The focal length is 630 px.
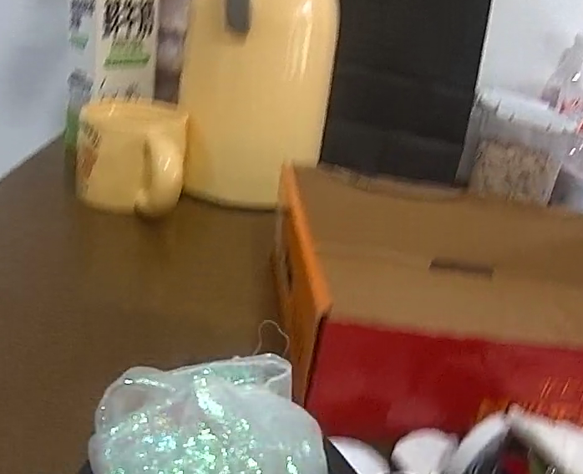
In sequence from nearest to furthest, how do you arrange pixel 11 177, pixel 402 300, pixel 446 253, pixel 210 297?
pixel 210 297 → pixel 402 300 → pixel 446 253 → pixel 11 177

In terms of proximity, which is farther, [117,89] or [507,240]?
[117,89]

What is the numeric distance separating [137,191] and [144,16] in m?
0.209

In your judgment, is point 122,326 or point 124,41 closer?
point 122,326

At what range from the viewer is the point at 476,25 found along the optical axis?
62.9cm

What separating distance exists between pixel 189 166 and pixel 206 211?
5.2 cm

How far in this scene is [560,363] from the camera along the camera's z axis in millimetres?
285

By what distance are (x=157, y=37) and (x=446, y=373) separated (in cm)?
48.0

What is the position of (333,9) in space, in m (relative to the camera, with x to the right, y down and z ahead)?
(0.042, -0.207, 0.544)

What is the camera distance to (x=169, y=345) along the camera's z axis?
0.350 metres

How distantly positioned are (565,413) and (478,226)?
227mm

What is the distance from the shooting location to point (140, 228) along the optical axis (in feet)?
1.602

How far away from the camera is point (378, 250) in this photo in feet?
1.655

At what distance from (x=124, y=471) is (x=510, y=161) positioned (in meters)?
0.643

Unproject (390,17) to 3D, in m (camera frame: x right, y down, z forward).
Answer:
(0.110, -0.236, 0.640)

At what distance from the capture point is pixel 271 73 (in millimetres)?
523

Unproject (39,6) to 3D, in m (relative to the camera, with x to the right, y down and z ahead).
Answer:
(-0.323, -0.313, 0.739)

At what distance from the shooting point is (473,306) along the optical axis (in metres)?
0.461

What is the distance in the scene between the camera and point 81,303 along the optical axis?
37.6 cm

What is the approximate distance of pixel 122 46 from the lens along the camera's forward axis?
1.944 ft

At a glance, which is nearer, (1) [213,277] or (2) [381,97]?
(1) [213,277]

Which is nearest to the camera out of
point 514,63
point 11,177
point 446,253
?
point 446,253

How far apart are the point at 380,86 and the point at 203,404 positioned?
1.946 feet
